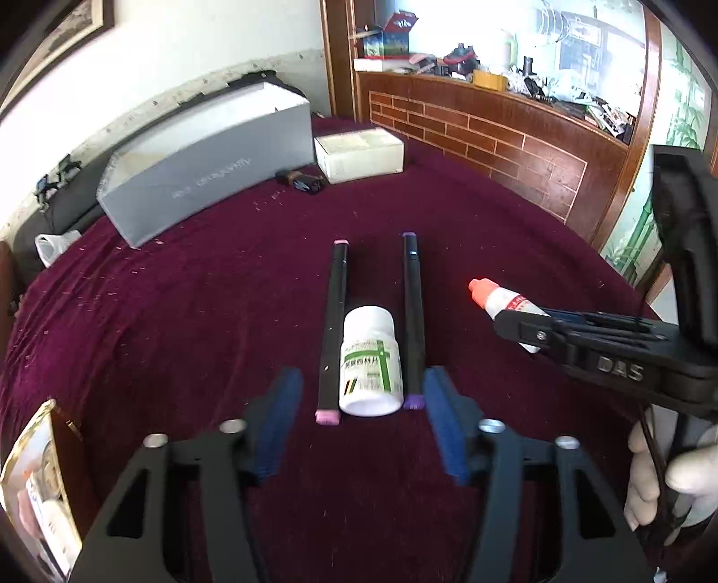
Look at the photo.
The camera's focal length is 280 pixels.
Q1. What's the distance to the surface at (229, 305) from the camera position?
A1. Maybe 210 mm.

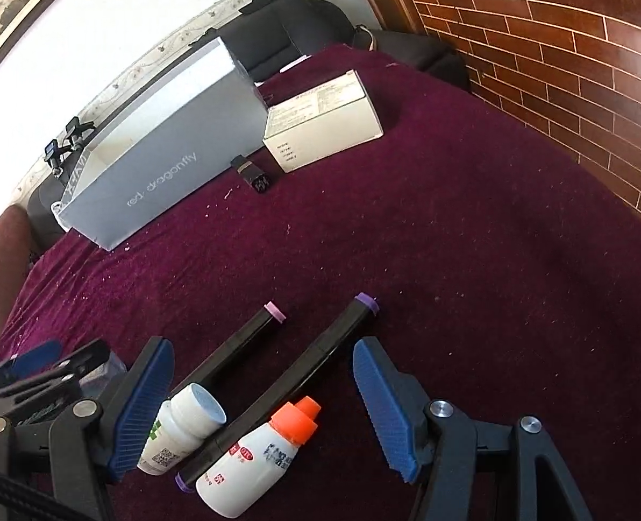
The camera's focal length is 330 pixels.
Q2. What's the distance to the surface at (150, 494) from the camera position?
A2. Maybe 150 mm.

